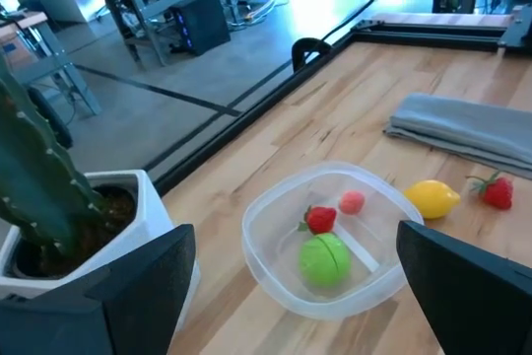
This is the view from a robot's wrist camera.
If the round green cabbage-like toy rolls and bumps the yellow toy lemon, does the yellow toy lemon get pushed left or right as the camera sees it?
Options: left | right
right
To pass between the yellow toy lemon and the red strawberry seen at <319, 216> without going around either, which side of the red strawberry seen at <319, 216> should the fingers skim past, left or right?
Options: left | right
right
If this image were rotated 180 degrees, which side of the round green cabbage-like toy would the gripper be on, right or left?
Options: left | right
right
